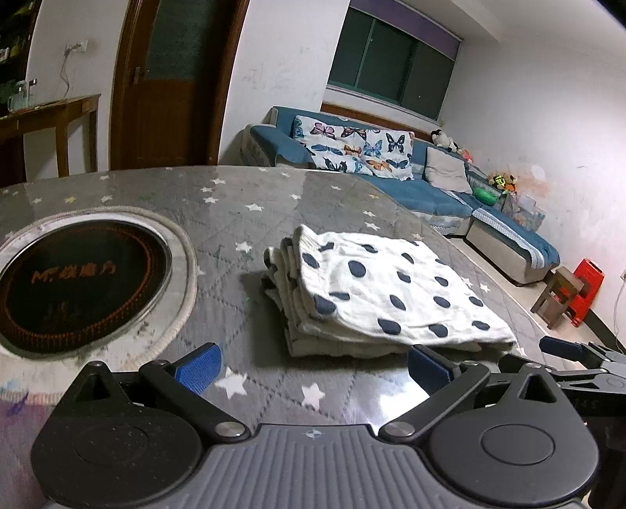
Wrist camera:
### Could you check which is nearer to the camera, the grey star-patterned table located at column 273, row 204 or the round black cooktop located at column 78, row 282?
Should be the round black cooktop.

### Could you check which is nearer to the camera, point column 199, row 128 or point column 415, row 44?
Should be point column 199, row 128.

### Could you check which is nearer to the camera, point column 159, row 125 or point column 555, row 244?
Should be point column 159, row 125.

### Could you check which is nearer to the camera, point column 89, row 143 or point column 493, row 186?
Should be point column 89, row 143.

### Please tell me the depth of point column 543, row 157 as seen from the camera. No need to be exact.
Maybe 2.1 m.

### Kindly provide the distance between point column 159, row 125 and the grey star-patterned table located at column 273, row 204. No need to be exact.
About 2.1 m apart.

